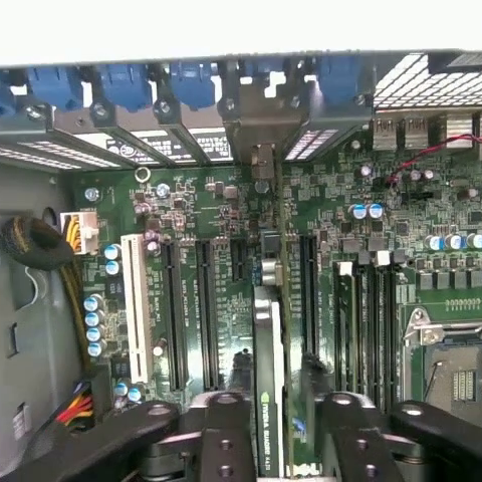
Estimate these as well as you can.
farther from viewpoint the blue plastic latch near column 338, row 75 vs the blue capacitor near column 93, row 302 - the blue capacitor
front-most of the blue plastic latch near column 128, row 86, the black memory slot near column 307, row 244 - the blue plastic latch
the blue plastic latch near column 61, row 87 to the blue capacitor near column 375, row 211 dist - 17.3 cm
